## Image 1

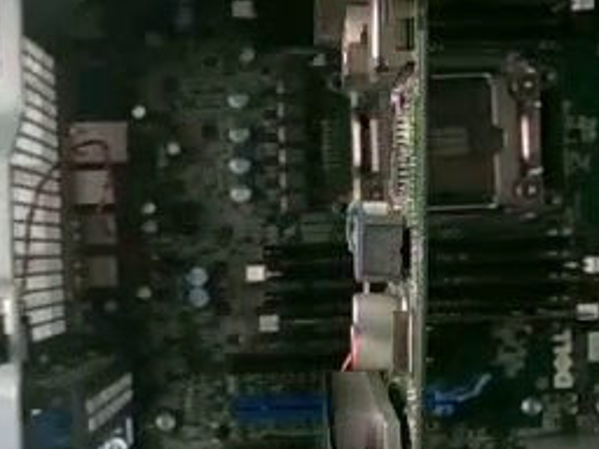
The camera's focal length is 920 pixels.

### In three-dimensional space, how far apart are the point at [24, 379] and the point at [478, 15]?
Looks like 257 mm.

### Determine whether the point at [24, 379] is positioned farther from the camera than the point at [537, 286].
no

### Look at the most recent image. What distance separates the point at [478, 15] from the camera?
The point at [478, 15] sits about 414 mm away.

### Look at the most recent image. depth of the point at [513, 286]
Roughly 407 mm.

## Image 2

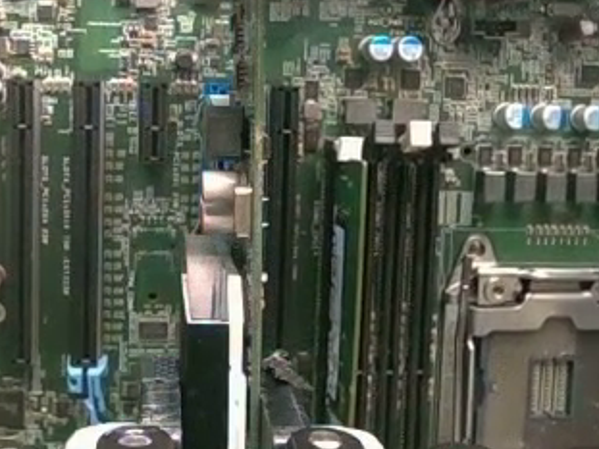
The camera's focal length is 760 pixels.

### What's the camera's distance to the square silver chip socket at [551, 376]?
It's 277 mm away.

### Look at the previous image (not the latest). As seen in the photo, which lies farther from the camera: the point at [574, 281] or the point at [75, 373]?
The point at [574, 281] lies farther out.

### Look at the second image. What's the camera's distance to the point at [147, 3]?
It's 227 mm away.

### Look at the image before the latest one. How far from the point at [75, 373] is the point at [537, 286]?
roughly 202 mm

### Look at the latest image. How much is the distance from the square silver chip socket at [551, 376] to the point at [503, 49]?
Around 111 mm.

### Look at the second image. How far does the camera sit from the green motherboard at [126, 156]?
Estimated at 237 mm.

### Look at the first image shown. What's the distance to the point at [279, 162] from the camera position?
413 mm from the camera.

